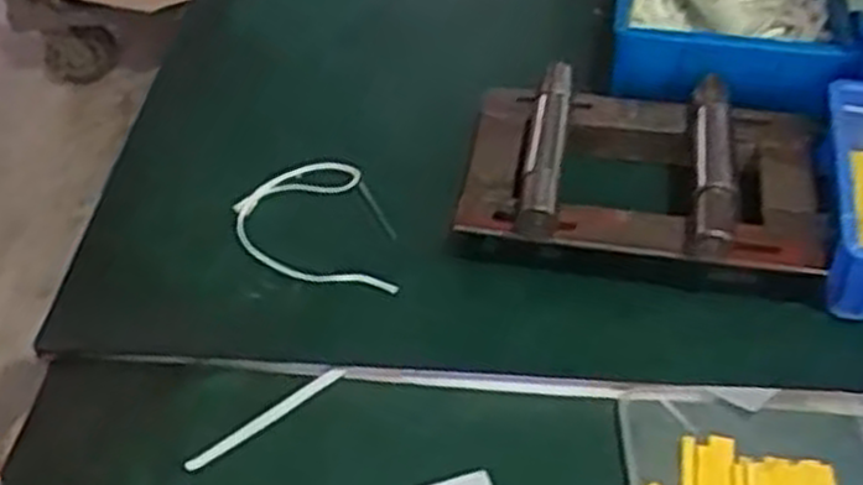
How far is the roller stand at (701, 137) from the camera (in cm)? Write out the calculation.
Edges: (465, 172), (826, 216)
Real span ≈ 21.2 cm
Span in the image = sqrt((826 - 465)^2 + (216 - 172)^2) = 364 px
Focal length ≈ 970 px
Depth = focal length * real span / span in the image = 970 * 21.2 / 364 = 56.5 cm
